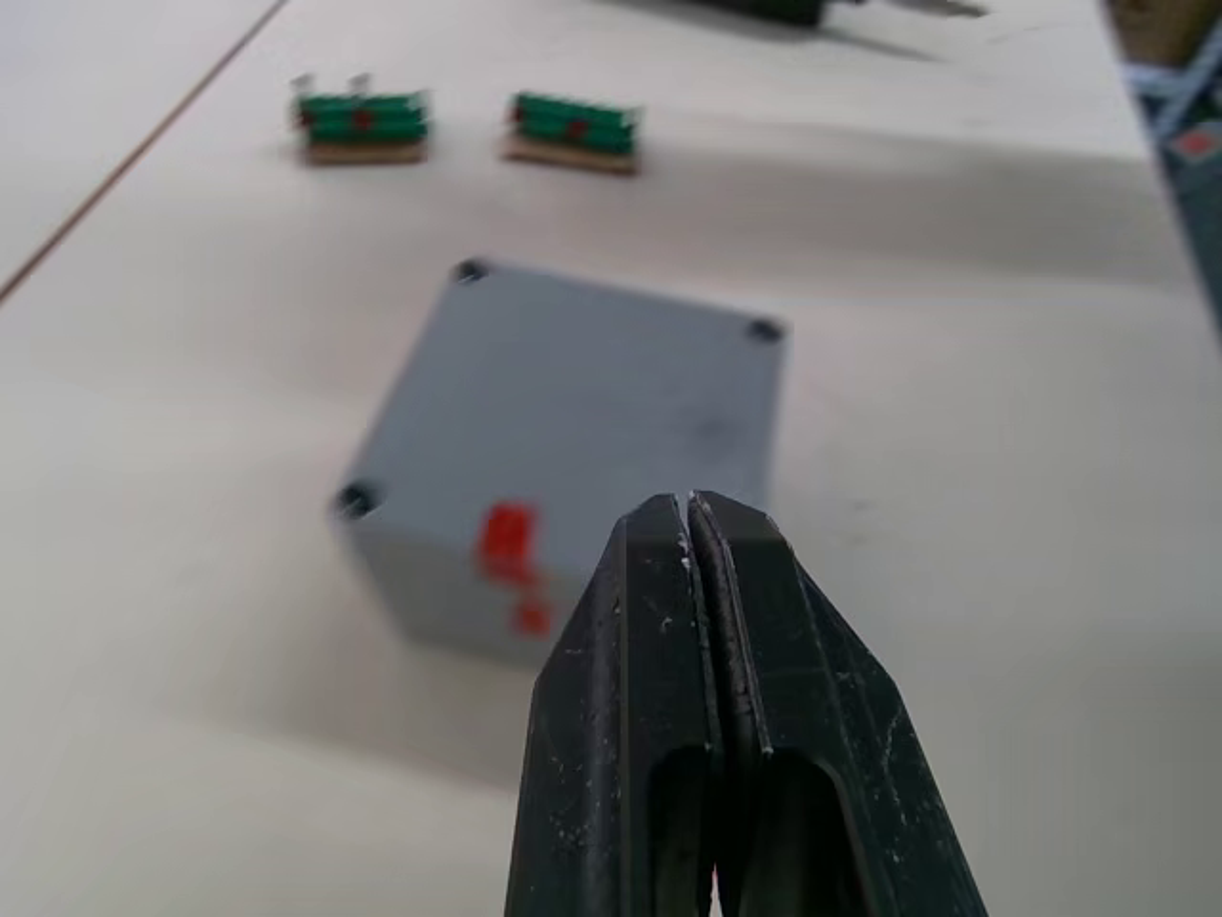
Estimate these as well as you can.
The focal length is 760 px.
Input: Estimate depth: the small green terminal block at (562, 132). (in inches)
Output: 10.9 inches.
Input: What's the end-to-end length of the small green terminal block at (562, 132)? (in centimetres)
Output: 4.8 centimetres.
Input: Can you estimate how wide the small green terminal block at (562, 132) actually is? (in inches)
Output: 0.9 inches.
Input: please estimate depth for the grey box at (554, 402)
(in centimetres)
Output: 14.6 centimetres.
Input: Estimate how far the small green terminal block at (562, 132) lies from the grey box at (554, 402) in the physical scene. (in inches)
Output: 6.7 inches.
